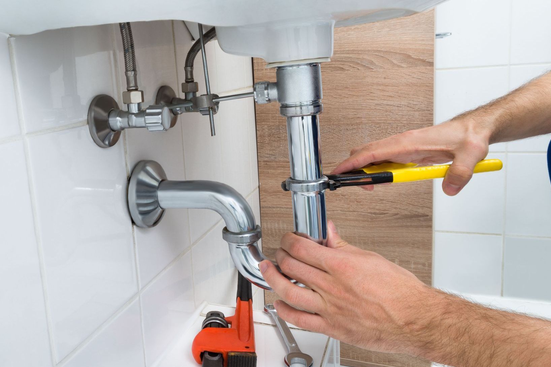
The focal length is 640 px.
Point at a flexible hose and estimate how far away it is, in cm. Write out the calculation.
Location: (128, 46)
Opposite edges: (124, 23), (132, 70)
Size in the image = sqrt((132 - 124)^2 + (70 - 23)^2) = 48 px
True size ≈ 5.3 cm
Distance = focal length * true size / size in the image = 640 * 5.3 / 48 = 70.7 cm
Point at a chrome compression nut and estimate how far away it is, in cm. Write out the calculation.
Location: (305, 185)
Opposite edges: (281, 185), (328, 184)
Size in the image = sqrt((328 - 281)^2 + (185 - 184)^2) = 47 px
True size ≈ 5.0 cm
Distance = focal length * true size / size in the image = 640 * 5.0 / 47 = 68.1 cm
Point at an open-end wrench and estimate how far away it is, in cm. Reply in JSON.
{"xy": [288, 341], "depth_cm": 84.3}
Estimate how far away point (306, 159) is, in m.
0.688
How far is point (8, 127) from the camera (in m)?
0.605
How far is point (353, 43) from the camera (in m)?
1.233
